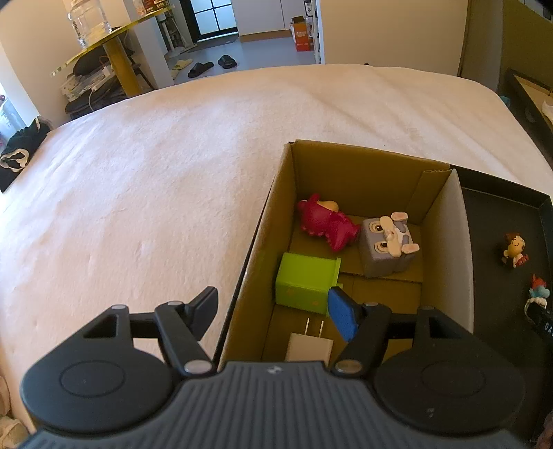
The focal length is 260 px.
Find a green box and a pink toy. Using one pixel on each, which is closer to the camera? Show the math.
Green box: pixel (304, 283), depth ~ 20.0 cm
Pink toy: pixel (321, 219), depth ~ 24.3 cm
Comparison: 20.0 < 24.3
Answer: green box
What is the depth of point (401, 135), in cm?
36.7
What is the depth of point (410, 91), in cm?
43.7
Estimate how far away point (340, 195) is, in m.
0.252
